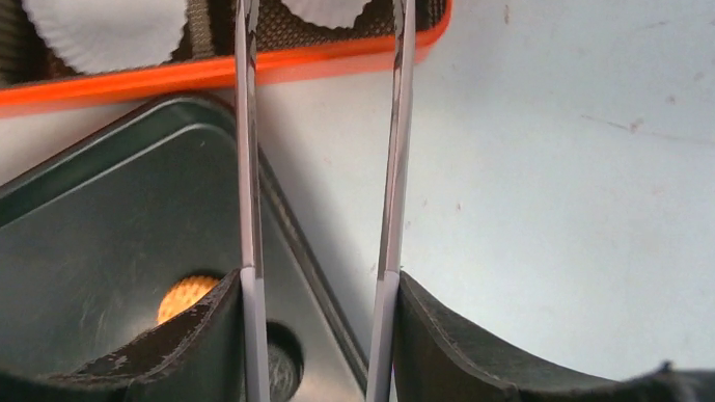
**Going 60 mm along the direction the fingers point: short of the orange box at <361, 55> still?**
Yes

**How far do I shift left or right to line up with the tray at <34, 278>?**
I need to move sideways to line up with the tray at <34, 278>, and the move is 178 mm left.

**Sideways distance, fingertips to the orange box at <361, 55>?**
The left/right displacement of the orange box at <361, 55> relative to the tool tip is 18 mm right.

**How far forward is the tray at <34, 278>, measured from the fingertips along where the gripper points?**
Counting only the direction the gripper points, the tray at <34, 278> is ahead of the jaw tips by 69 mm.

